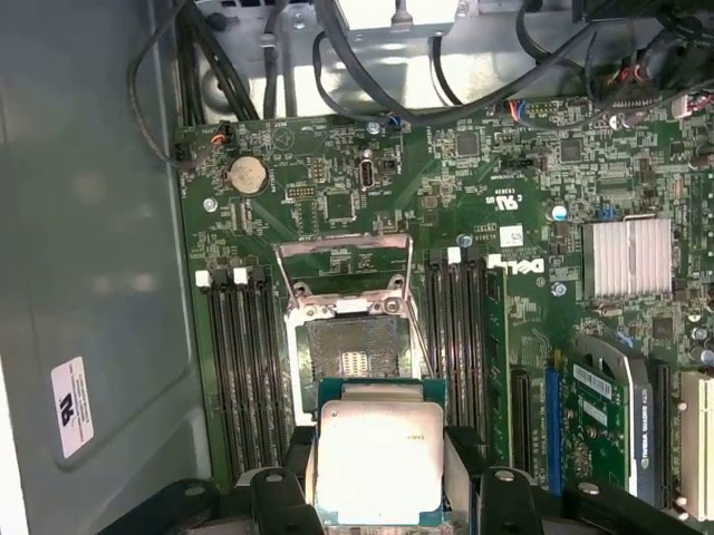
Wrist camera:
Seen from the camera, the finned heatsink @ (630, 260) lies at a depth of 0.248 metres.
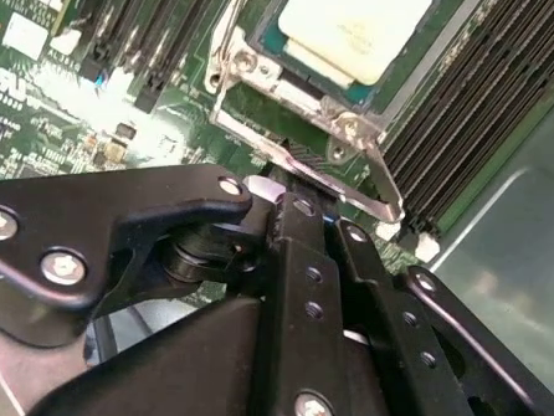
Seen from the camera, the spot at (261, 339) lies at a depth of 0.080 metres.
